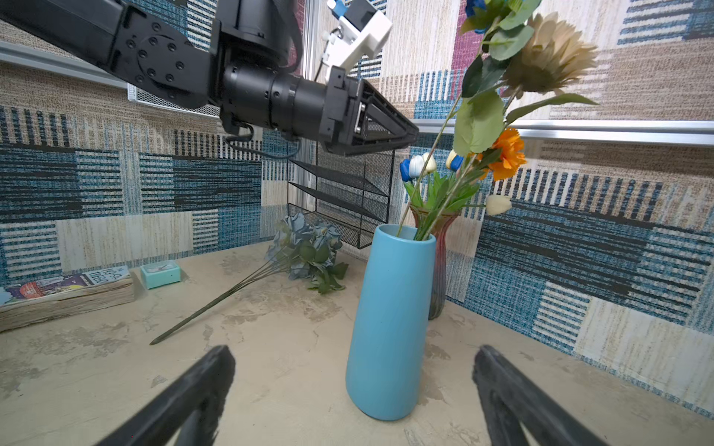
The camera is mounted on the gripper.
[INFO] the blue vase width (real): 84 millimeters
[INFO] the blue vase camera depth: 276 millimeters
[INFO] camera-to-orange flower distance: 294 millimeters
